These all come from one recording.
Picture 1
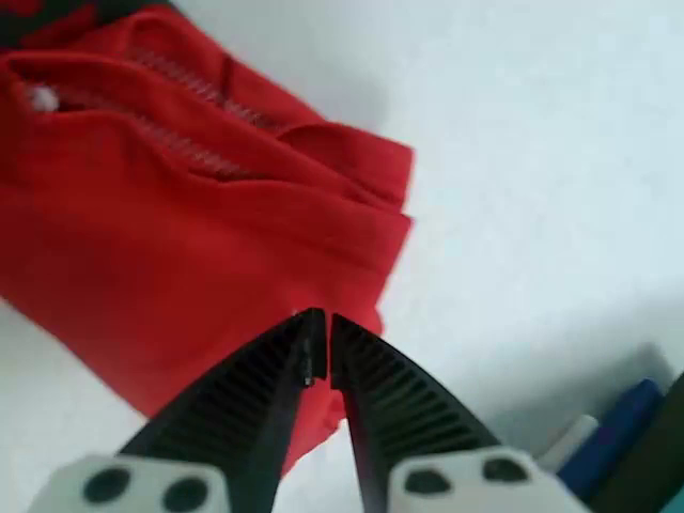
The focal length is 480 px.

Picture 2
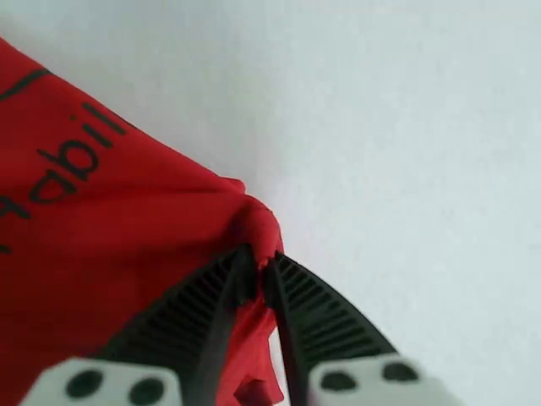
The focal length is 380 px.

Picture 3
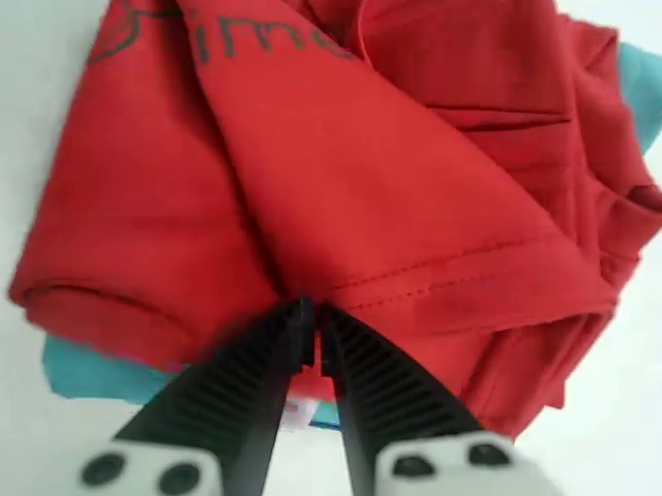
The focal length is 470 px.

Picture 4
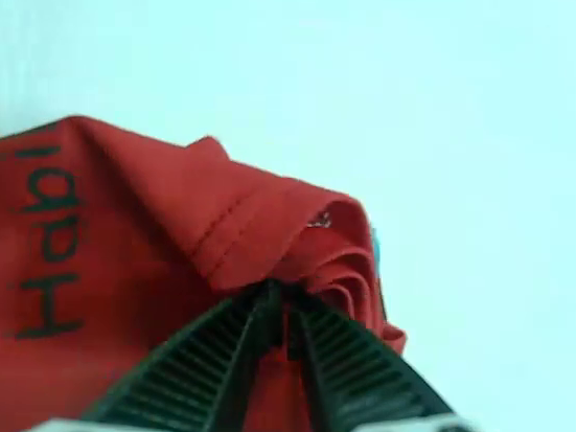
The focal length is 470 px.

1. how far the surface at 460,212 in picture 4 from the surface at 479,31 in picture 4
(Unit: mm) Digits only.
125
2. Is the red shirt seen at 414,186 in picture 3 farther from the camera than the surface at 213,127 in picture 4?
No
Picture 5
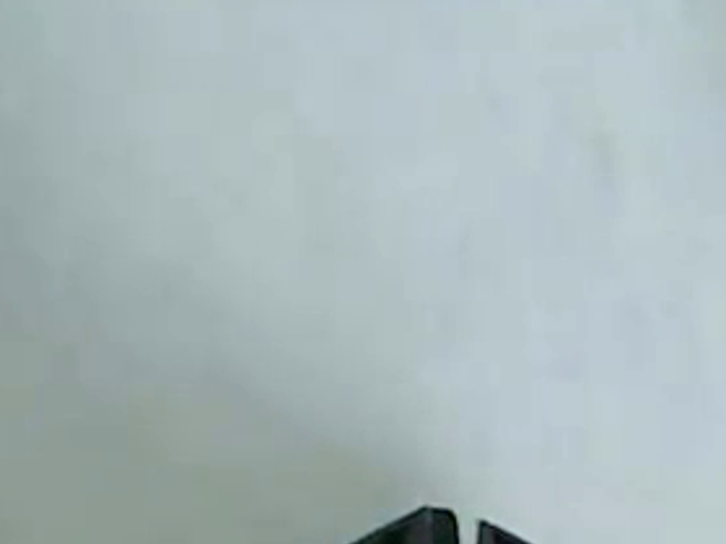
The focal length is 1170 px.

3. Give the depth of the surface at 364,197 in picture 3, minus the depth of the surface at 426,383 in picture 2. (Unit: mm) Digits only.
77
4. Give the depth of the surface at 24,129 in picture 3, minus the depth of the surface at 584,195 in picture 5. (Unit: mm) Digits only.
50
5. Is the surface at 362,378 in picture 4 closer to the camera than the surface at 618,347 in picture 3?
Yes
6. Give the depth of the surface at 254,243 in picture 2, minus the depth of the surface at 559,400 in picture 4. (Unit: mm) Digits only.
-110
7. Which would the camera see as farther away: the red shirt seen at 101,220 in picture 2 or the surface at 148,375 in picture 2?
red shirt seen at 101,220 in picture 2
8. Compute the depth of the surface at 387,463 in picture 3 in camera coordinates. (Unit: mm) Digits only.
74
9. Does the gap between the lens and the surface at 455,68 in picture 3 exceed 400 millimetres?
No
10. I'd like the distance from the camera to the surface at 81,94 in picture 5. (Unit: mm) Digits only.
151
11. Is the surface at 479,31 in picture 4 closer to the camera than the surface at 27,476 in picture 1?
No
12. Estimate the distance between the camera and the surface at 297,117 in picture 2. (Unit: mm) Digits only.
159
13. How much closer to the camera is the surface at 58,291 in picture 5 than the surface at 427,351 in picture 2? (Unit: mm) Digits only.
23
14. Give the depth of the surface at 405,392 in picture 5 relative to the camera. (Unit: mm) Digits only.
140
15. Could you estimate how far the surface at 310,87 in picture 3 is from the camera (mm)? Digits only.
145
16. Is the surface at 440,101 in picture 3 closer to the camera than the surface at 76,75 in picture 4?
Yes
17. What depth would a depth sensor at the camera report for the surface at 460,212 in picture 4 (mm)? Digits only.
264
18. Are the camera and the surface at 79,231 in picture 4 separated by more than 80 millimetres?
Yes
